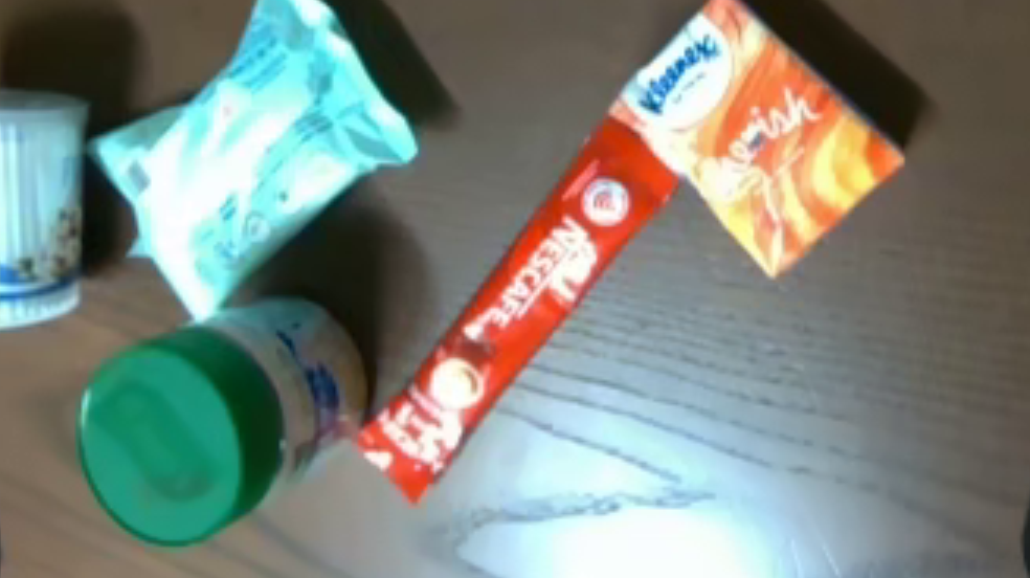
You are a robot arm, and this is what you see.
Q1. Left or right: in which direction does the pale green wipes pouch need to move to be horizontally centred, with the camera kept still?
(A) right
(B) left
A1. (A) right

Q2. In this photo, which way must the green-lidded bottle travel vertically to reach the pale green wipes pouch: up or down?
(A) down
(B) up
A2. (B) up

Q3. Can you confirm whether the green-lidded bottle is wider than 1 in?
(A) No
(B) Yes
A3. (B) Yes

